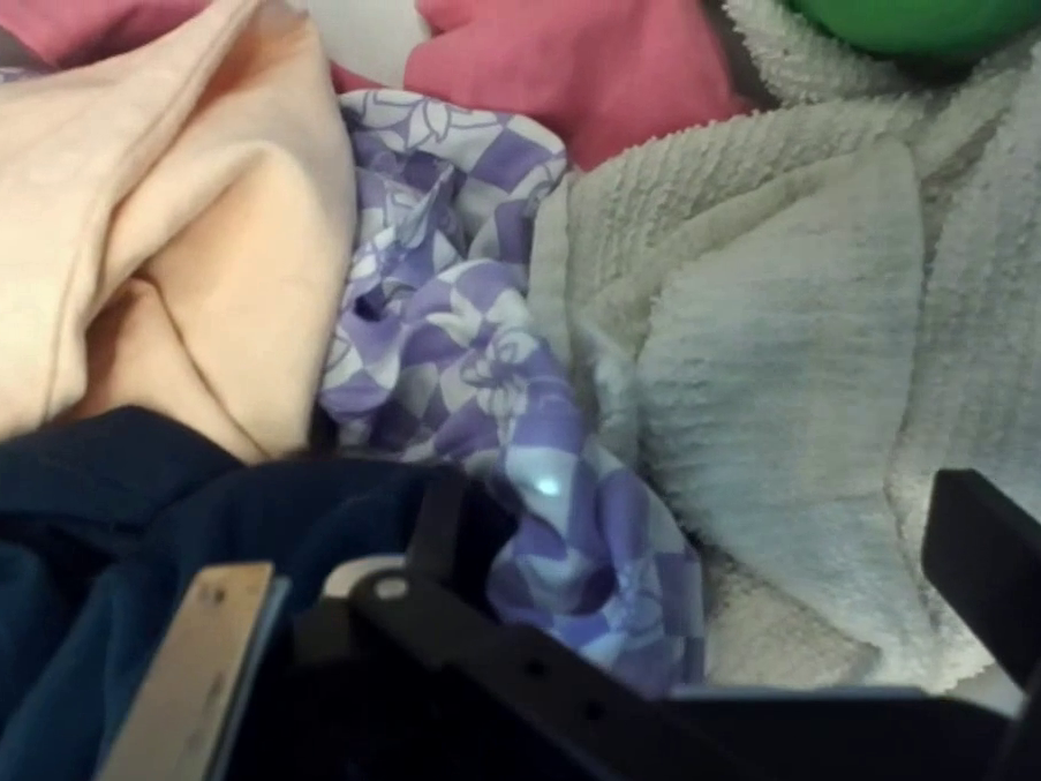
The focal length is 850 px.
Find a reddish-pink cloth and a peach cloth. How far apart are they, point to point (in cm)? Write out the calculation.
Reddish-pink cloth: at (605, 67), depth ≈ 21.2 cm
Peach cloth: at (83, 228), depth ≈ 16.2 cm
Offset across the image ≈ 11.5 cm
Depth offset = 21.2 - 16.2 = 5.0 cm
Straight-line distance = sqrt(offset across the image^2 + depth offset^2) = sqrt(11.5^2 + 5.0^2) = 12.5 cm
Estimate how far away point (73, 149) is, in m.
0.167
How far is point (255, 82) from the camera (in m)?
0.184
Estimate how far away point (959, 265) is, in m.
0.170
